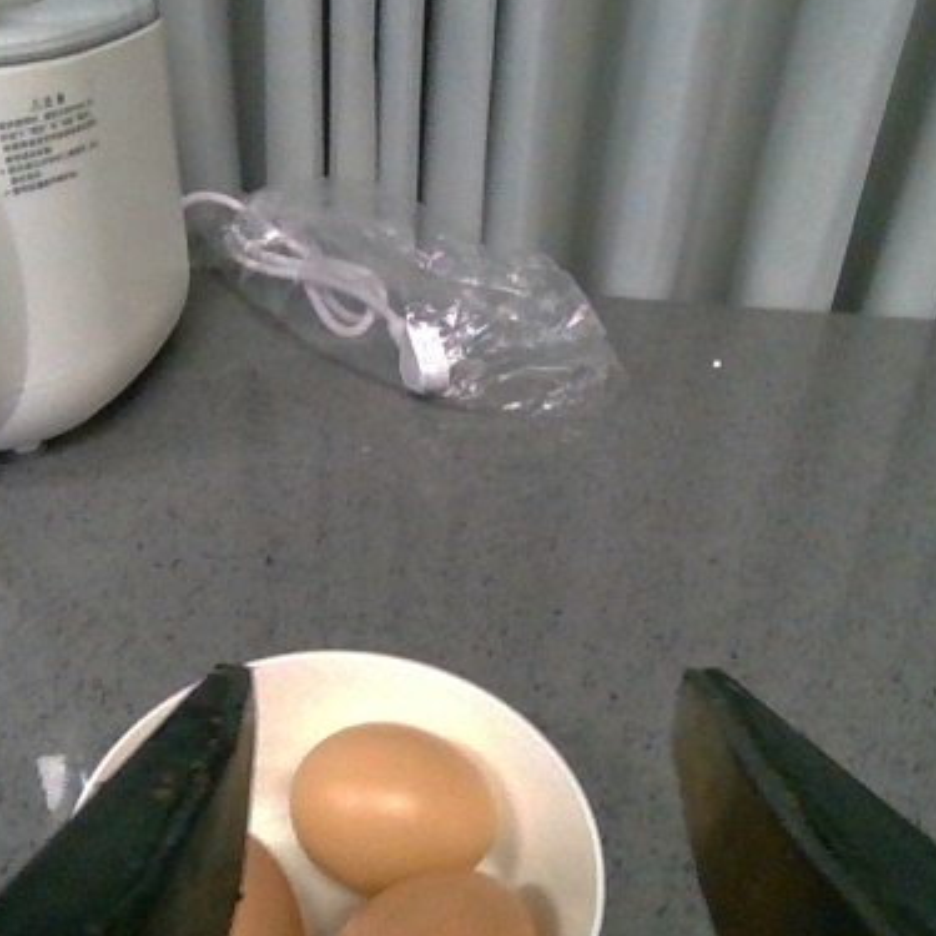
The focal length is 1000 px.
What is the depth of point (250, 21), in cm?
56.7
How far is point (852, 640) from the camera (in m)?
0.354
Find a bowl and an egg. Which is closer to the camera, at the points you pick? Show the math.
Bowl: at (313, 695), depth ≈ 26.8 cm
Egg: at (393, 802), depth ≈ 23.5 cm
Depths: 23.5 < 26.8
Closer: egg
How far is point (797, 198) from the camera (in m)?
0.583
